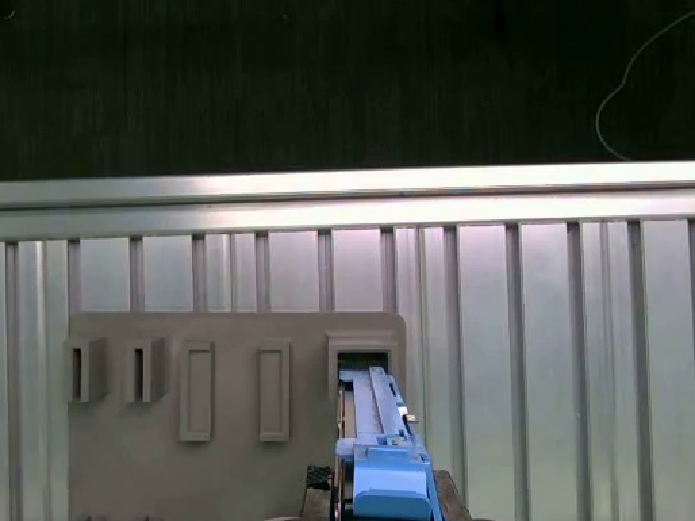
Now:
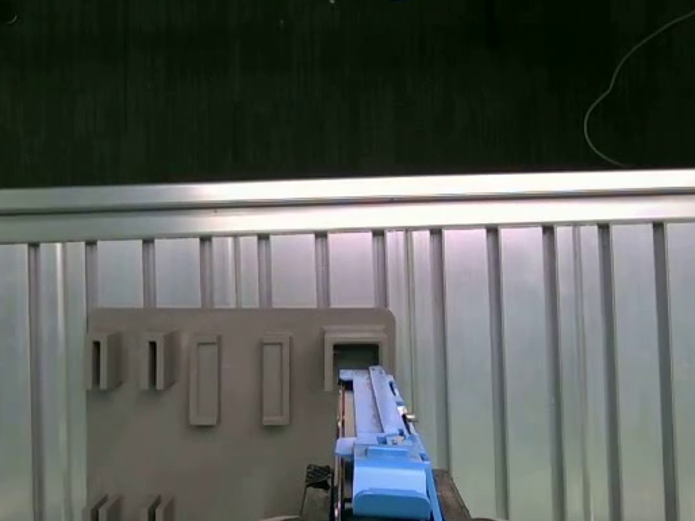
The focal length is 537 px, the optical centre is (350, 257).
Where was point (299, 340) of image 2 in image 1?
[300, 347]
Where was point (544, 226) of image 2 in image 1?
[568, 222]
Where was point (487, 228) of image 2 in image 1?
[506, 224]
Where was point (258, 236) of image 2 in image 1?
[256, 233]
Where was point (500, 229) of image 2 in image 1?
[521, 225]
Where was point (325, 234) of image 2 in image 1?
[328, 231]
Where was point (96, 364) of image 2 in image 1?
[77, 374]
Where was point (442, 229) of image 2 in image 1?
[457, 225]
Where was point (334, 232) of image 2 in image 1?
[339, 228]
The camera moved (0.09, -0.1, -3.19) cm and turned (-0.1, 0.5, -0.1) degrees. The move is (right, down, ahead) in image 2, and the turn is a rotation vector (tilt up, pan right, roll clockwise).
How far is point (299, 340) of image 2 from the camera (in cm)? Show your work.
Same point in image 1: (300, 347)
Lens distortion: small
Corrected for the turn = (300, 347) rotated by (0.1, -0.5, 0.1) degrees = (295, 346)
Shift in y = 346 − 340 = 6 px, too small to triangulate
Estimated depth ≈ 36.0 cm
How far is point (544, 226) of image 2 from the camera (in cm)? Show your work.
Same point in image 1: (568, 222)
Lens distortion: small
Corrected for the turn = (568, 222) rotated by (0.1, -0.5, 0.1) degrees = (563, 222)
Shift in x = 563 − 544 = 19 px
Pixels from centre = 563 − 350 = 213 px
Depth = (focal length × move right − pixels from centre × move ahead) ÷ shift = (537 × 0.09 − 213 × (-3.19)) ÷ 19 = (48.33 − (-679.47)) ÷ 19 = 727.8 ÷ 19 = 38.3 cm
